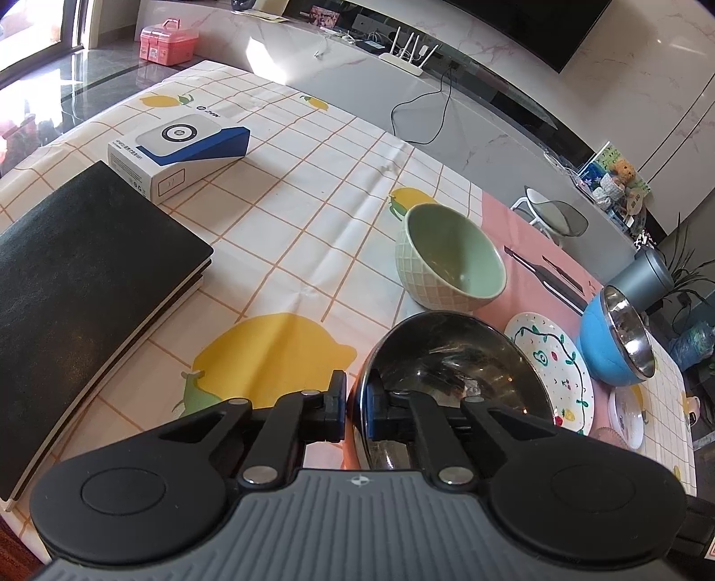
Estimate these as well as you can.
the green bowl at (452, 257) observed depth: 0.292 m.
real distance the green bowl at (452, 257) to the blue steel-lined bowl at (619, 340): 0.203 m.
d(the surface at (125, 497), the small white plate at (628, 414)): 0.502 m.
farther from lens, the blue steel-lined bowl at (619, 340) or the black notebook at (90, 286): The blue steel-lined bowl.
depth to the small white plate at (628, 414): 0.316 m.
the surface at (422, 411)–the lemon-print tablecloth at (286, 250) distance: 0.188 m.
the lemon-print tablecloth at (286, 250) distance to camera: 0.251 m.
the white-and-blue box at (179, 152) camera depth: 0.222 m.
